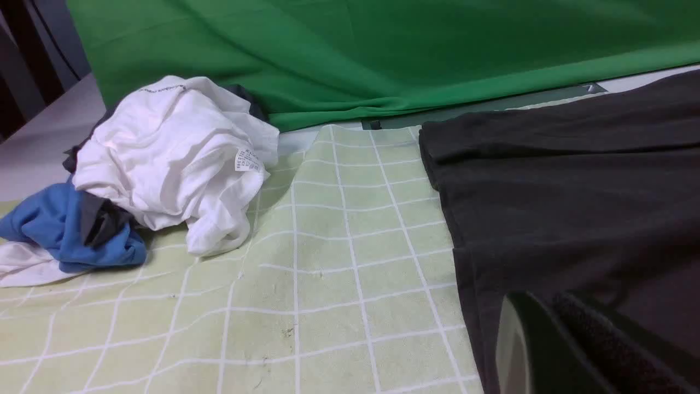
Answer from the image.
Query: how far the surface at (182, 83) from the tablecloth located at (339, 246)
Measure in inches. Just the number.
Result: 9.6
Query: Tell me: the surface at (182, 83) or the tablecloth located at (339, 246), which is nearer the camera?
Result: tablecloth located at (339, 246)
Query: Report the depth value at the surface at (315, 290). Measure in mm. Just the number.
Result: 369
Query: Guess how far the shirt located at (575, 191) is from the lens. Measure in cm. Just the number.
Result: 42.7
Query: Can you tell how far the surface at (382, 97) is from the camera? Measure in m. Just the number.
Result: 0.630
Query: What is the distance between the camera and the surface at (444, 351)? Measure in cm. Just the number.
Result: 30.6
